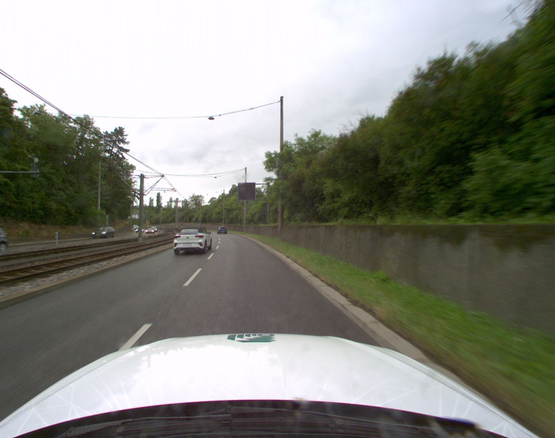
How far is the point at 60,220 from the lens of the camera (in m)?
33.0

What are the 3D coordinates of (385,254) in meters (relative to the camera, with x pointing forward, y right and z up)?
(7.08, 2.46, -0.83)

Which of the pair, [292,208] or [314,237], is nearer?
[314,237]

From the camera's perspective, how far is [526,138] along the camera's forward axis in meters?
5.98

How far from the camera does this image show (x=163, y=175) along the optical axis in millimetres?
26600

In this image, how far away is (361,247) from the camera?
8.42 metres

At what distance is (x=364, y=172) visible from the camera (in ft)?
32.6

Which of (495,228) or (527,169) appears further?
(527,169)

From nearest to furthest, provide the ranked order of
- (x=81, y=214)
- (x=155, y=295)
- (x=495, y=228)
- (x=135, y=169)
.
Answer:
(x=495, y=228), (x=155, y=295), (x=81, y=214), (x=135, y=169)

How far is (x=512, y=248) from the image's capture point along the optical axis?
3.97 meters

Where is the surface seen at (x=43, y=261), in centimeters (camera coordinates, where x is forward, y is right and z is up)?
(1192, -1057, -191)

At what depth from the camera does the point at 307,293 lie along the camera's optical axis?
6.67 metres

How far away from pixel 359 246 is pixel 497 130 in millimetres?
4166

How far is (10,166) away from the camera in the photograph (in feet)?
82.2

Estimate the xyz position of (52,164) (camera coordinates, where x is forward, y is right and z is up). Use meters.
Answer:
(32.08, -27.12, 6.53)

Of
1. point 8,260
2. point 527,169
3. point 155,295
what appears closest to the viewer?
point 527,169

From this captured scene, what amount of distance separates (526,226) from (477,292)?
3.67ft

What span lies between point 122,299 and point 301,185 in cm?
1371

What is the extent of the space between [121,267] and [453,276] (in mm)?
10674

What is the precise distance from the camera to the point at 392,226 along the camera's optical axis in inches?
271

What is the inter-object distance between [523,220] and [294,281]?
16.2 feet

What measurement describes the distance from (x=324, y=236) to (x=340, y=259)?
2198mm

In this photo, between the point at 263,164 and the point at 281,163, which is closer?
the point at 281,163
